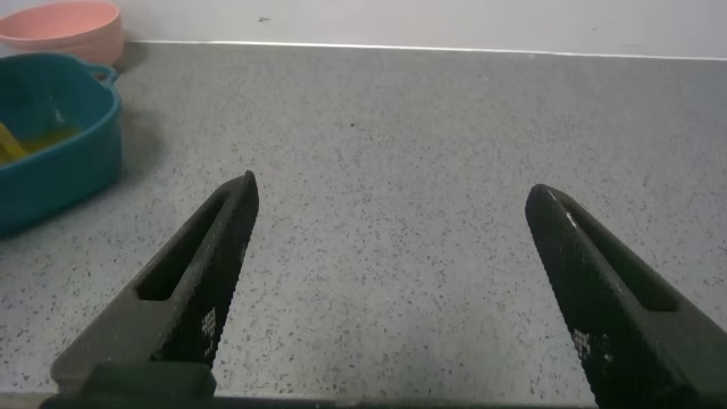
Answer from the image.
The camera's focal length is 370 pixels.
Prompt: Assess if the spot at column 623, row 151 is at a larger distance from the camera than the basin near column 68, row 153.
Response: yes

